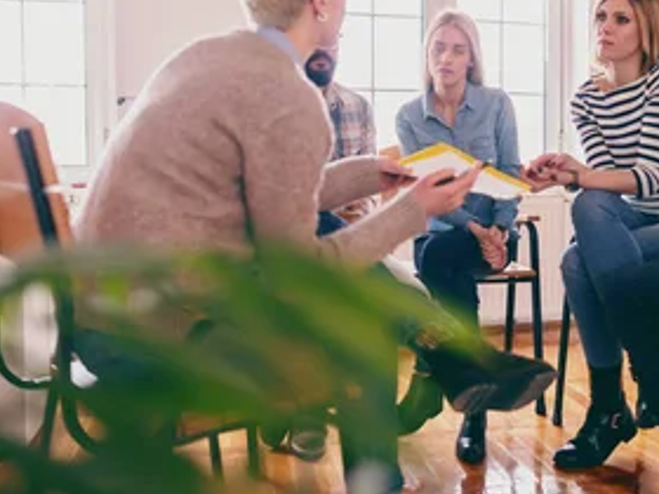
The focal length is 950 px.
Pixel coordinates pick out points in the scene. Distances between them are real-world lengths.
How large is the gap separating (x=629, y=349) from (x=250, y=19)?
1078 millimetres

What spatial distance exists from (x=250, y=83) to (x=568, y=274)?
4.38 ft

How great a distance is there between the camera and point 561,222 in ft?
15.0

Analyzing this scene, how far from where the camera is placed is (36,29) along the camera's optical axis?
13.6 feet

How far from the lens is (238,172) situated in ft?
4.52

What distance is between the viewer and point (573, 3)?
4778mm

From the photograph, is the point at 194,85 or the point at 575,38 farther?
the point at 575,38

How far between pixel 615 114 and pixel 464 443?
0.93m

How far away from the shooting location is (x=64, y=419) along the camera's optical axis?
211 mm

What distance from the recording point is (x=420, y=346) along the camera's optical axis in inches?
10.0

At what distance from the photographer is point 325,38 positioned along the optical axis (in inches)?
65.5

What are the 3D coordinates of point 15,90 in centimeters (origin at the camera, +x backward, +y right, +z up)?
(-416, -134, 67)

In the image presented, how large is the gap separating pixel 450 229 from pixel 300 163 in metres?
1.52

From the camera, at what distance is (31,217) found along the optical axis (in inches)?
56.0

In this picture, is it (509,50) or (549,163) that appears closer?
(549,163)

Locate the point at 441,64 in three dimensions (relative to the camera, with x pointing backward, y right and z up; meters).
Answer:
(-2.97, 0.35, 0.57)

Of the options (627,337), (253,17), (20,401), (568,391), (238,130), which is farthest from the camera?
(568,391)

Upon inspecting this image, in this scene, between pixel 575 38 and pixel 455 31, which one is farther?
pixel 575 38

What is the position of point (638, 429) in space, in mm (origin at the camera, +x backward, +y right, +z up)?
(-2587, 861, -508)

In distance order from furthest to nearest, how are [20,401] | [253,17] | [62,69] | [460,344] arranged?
[62,69]
[253,17]
[460,344]
[20,401]

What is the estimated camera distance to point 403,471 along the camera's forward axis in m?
0.27

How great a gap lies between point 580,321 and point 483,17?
9.07 ft

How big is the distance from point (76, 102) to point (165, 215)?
3.06 meters
